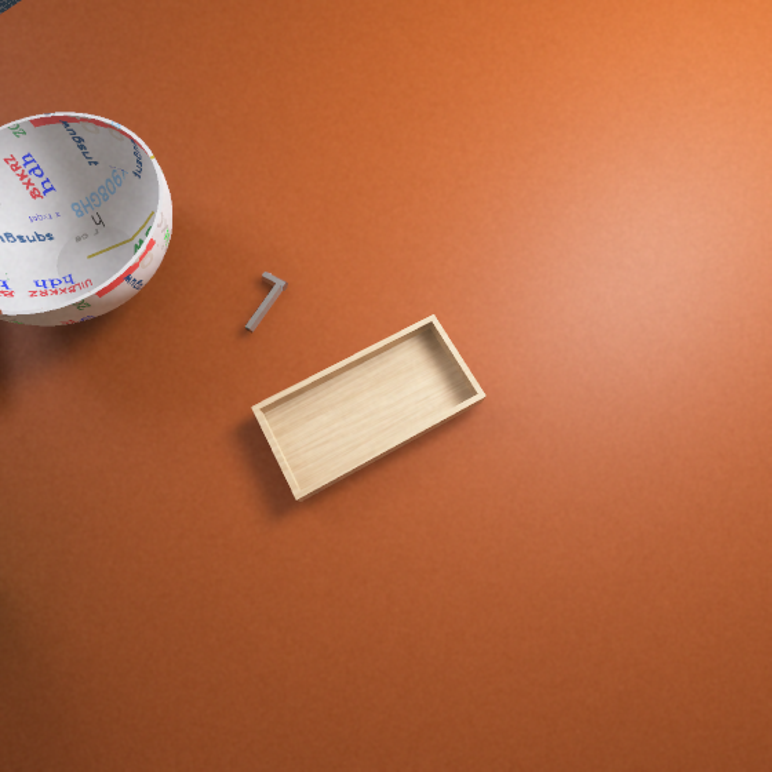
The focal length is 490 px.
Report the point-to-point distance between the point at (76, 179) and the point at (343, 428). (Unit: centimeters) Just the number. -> 24.0
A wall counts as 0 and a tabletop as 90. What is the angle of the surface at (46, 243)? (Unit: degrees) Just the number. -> 59
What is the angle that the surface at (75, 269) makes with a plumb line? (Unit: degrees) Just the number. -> 90
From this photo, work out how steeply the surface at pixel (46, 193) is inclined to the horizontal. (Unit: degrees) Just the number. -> 44
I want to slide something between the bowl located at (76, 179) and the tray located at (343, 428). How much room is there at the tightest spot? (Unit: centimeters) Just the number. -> 9.2
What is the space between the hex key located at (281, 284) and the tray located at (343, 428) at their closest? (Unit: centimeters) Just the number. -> 4.8
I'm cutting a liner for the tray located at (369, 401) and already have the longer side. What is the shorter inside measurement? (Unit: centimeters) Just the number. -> 5.2
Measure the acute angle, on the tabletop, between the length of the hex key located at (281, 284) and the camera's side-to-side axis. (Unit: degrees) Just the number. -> 60
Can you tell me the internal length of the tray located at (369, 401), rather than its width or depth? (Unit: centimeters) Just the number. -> 11.4
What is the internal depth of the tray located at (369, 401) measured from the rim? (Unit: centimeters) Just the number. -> 1.1
